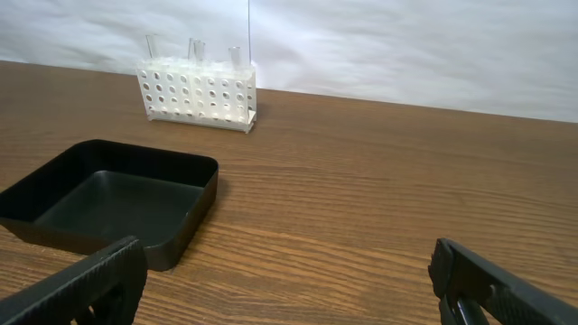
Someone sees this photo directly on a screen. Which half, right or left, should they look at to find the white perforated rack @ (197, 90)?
left

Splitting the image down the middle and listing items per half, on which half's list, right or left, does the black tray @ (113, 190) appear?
left

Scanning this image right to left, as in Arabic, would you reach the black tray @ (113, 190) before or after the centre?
after

